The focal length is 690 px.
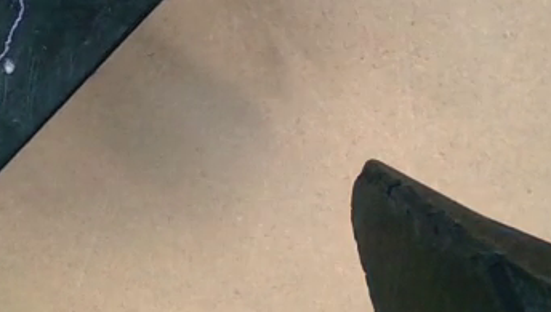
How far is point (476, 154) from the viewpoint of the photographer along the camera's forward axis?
7.85 inches

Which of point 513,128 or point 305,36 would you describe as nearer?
point 305,36

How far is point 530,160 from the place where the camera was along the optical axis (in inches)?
8.01

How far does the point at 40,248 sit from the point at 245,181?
0.202ft

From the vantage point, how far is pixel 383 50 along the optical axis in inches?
7.05

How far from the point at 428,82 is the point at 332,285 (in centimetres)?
6.8

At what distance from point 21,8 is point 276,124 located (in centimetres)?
7.2

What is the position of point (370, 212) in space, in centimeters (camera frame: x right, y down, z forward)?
(1.8, 1.1, 14.5)

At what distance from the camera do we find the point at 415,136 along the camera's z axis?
19.3cm

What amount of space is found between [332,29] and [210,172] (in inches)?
1.96

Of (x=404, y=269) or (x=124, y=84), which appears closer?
(x=404, y=269)

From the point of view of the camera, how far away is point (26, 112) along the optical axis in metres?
0.17

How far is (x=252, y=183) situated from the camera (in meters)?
0.19

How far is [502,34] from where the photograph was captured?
0.597 ft

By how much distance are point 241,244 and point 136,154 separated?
0.137 feet

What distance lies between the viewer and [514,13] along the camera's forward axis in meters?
0.18

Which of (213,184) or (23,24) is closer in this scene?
(23,24)

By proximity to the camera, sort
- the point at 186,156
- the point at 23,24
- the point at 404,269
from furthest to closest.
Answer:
1. the point at 186,156
2. the point at 23,24
3. the point at 404,269

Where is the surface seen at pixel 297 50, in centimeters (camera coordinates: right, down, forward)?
(0.5, -2.7, 17.5)

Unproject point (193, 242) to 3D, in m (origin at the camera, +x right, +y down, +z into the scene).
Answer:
(-0.024, 0.024, 0.199)

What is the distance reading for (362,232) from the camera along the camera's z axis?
152 mm

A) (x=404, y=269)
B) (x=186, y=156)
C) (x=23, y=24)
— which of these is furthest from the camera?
(x=186, y=156)
